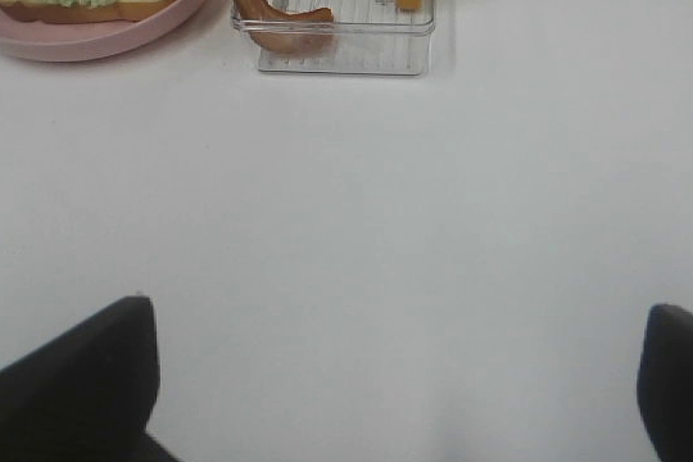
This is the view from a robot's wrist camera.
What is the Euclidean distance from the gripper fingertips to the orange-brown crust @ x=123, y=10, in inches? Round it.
17 inches
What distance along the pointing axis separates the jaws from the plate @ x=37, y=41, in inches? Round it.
13 inches
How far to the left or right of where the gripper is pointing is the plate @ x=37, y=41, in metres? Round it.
left: 0.24 metres
